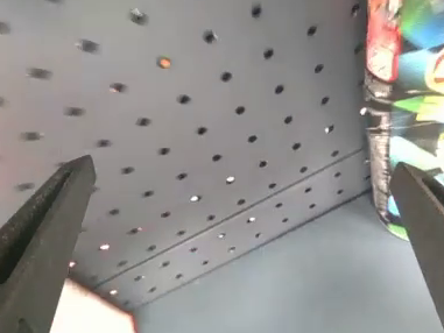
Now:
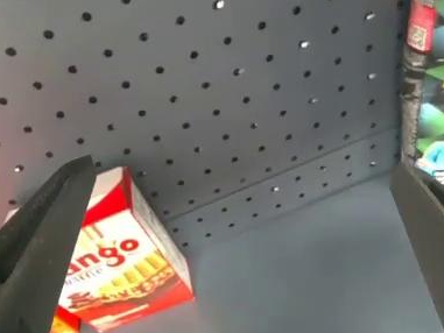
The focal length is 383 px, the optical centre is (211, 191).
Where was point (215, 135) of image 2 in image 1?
[134, 194]
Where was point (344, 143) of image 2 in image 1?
[302, 177]
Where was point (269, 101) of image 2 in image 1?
[197, 148]
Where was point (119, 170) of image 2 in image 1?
hidden
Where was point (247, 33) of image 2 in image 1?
[147, 75]
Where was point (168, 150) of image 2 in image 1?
hidden
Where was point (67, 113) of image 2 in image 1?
out of view
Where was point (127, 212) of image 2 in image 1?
hidden
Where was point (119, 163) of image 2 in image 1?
hidden
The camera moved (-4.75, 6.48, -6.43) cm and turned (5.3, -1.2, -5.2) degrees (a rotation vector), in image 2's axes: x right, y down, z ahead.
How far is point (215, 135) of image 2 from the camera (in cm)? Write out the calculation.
Same point in image 1: (134, 194)
Lens distortion: small
Corrected for the turn = (134, 194) rotated by (-5.3, 1.2, 5.2) degrees = (140, 223)
Shift in y = 223 - 135 = 88 px
Pixels from centre = 223 - 191 = 32 px
Depth = (focal length * move down - pixels from centre * move ahead) / shift = (383 * 6.48 - 32 * (-6.43)) / 88 = (2481.84 - (-205.76)) / 88 = 2687.6 / 88 = 30.5 cm
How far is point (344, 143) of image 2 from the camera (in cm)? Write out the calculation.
Same point in image 1: (302, 177)
Lens distortion: small
Corrected for the turn = (302, 177) rotated by (-5.3, 1.2, 5.2) degrees = (310, 221)
Shift in y = 221 - 143 = 78 px
Pixels from centre = 221 - 191 = 30 px
Depth = (focal length * move down - pixels from centre * move ahead) / shift = (383 * 6.48 - 30 * (-6.43)) / 78 = (2481.84 - (-192.9)) / 78 = 2674.74 / 78 = 34.3 cm
